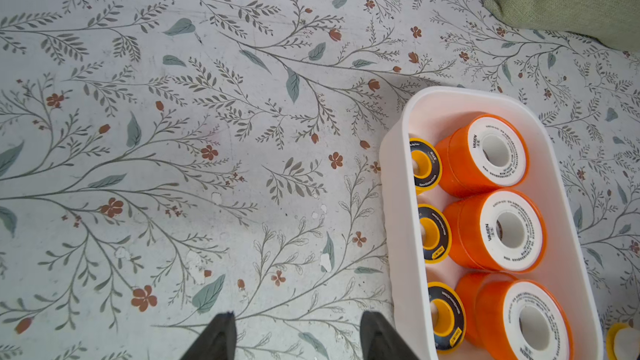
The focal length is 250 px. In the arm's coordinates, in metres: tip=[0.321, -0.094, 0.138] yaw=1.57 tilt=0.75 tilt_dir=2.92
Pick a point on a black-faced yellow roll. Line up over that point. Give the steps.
Black-faced yellow roll: at (424, 156)
Going straight down, the gripper lands at: (275, 286)
Error right in the image ≈ 0.155 m
Error up in the image ≈ 0.119 m
Image right, in the arm's axes = (cos(yaw), sin(yaw)) = (cos(1.57), sin(1.57)) = (0.001, 1.000)
Image up, in the arm's axes = (-sin(yaw), cos(yaw)) = (-1.000, 0.001)
Move = error right × image right + error up × image up = 0.155 × (0.001, 1.000) + 0.119 × (-1.000, 0.001) = (-0.119, 0.155) m
New position = tip + move = (0.321, -0.094) + (-0.119, 0.155) = (0.202, 0.061) m
Distance to move = √((-0.119)² + 0.155²) = 0.195 m
Lined up before moving (within 0.02 m)? 0.195 ≥ 0.02, so no
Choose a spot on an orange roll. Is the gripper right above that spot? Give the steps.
Orange roll: at (521, 320)
Going straight down, the gripper lands at: (275, 286)
Error right in the image ≈ 0.221 m
Error up in the image ≈ -0.031 m
Image right, in the arm's axes = (cos(yaw), sin(yaw)) = (cos(1.57), sin(1.57)) = (0.001, 1.000)
Image up, in the arm's axes = (-sin(yaw), cos(yaw)) = (-1.000, 0.001)
Move = error right × image right + error up × image up = 0.221 × (0.001, 1.000) + (-0.031) × (-1.000, 0.001) = (0.031, 0.221) m
New position = tip + move = (0.321, -0.094) + (0.031, 0.221) = (0.352, 0.127) m
Distance to move = √(0.031² + 0.221²) = 0.223 m
Lined up (within 0.02 m)? 0.223 ≥ 0.02, so no
